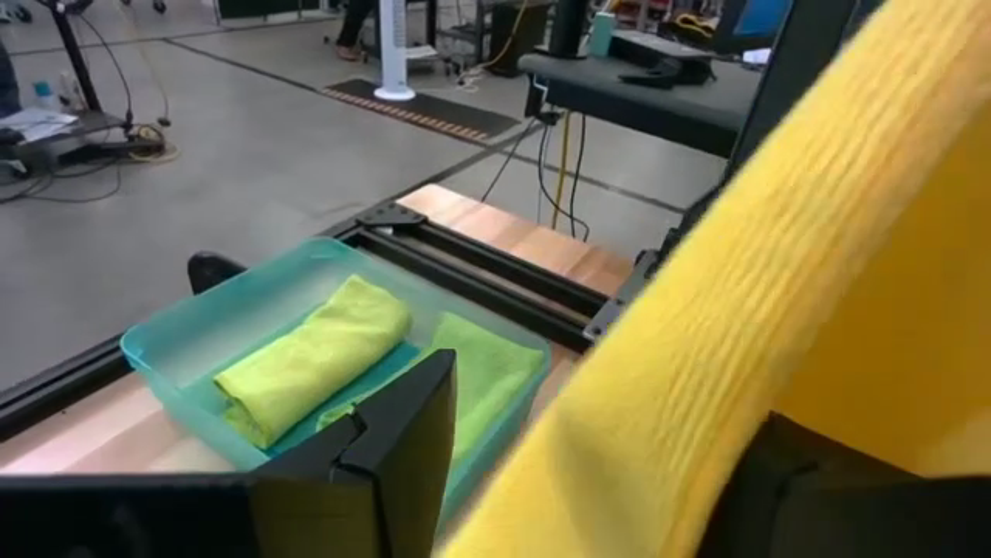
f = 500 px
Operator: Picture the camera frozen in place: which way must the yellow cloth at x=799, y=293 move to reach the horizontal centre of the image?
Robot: left
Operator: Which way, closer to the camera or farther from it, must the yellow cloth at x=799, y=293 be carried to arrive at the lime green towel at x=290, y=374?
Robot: farther
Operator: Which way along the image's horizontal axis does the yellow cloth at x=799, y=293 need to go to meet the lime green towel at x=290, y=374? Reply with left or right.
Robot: left
